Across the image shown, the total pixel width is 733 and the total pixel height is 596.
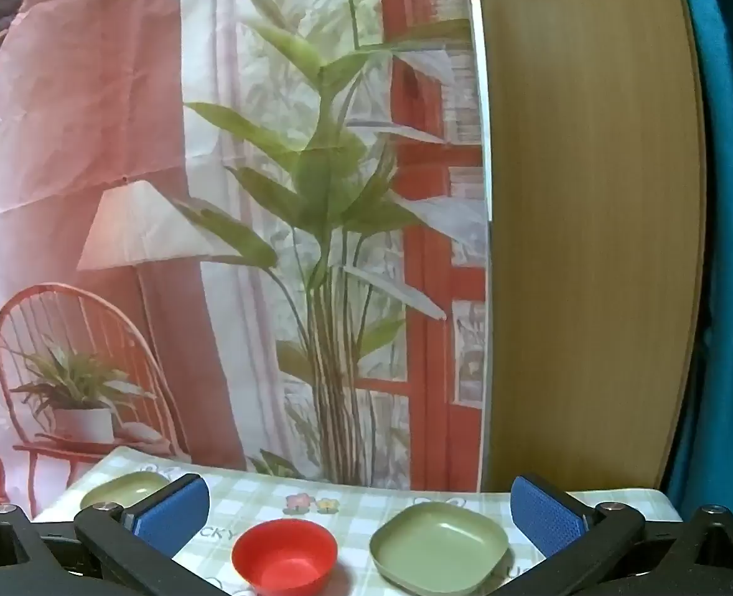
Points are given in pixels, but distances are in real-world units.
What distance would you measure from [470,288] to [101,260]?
0.541m

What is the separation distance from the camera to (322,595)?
0.433m

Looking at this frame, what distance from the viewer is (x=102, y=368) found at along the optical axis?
70.6 cm

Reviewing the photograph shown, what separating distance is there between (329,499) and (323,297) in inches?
11.19

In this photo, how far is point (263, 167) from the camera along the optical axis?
1.916 feet

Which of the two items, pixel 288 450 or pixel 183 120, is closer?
pixel 183 120

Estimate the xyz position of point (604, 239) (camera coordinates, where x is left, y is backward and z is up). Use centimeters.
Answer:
(-30.8, -55.3, 8.5)

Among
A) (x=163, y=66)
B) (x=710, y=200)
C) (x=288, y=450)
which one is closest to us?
(x=710, y=200)

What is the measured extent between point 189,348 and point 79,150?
36.1cm

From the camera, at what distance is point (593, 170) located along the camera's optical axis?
0.543 m

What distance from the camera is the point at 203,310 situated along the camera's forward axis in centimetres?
65.1

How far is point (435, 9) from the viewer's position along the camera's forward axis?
0.512 metres

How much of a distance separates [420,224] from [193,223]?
30.4cm

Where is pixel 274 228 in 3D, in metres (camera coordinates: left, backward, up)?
(0.119, -0.604, 0.094)

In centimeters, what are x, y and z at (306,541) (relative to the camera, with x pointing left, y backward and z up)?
(6.9, -48.0, -27.6)

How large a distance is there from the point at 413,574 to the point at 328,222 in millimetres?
439

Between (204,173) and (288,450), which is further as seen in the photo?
(288,450)

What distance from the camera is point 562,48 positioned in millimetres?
522

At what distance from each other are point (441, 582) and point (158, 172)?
0.635m

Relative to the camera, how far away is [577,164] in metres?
0.548

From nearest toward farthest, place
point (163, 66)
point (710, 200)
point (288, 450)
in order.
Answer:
point (710, 200)
point (163, 66)
point (288, 450)

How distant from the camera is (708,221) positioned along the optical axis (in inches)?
19.63
